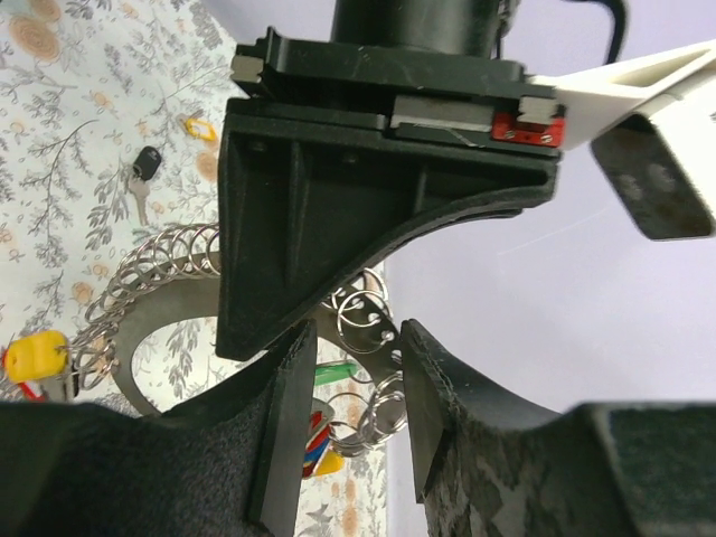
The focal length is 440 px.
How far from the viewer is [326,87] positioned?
12.6 cm

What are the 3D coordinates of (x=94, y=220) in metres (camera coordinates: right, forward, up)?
(-0.244, 0.396, 0.048)

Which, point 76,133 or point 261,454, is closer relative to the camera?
point 261,454

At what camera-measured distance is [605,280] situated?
2.383 feet

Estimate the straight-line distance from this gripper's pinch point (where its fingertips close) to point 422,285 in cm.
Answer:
76.5

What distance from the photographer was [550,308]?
752 mm

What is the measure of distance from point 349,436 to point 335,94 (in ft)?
0.39

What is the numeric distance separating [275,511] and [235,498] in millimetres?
21

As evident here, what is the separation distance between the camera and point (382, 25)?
0.13 m

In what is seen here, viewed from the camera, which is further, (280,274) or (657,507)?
(280,274)

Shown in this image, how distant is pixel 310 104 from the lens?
0.13 m

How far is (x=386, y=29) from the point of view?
12.9 cm

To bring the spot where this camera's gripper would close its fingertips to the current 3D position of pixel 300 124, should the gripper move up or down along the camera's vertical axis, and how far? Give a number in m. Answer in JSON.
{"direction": "up", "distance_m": 0.062}

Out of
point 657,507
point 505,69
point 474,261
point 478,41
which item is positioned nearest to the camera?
point 657,507

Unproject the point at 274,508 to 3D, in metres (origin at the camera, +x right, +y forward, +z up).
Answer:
(-0.016, 0.078, -0.042)

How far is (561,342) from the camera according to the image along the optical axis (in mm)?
720

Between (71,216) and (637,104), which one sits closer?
(637,104)

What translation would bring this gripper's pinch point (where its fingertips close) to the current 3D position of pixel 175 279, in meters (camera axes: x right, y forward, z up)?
(-0.070, 0.016, 0.016)

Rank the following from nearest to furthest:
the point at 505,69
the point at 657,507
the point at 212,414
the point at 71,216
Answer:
1. the point at 657,507
2. the point at 212,414
3. the point at 505,69
4. the point at 71,216

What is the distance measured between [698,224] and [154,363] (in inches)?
16.76

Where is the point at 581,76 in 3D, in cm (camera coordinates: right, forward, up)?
(5.8, 11.4, 5.2)

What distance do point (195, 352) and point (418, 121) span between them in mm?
407

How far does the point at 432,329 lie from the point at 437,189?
742mm

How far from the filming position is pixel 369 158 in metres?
0.13

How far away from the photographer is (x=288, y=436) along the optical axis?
0.294 feet

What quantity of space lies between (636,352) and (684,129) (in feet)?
2.15

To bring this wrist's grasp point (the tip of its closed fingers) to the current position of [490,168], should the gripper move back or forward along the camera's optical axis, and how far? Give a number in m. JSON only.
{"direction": "back", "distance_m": 0.026}
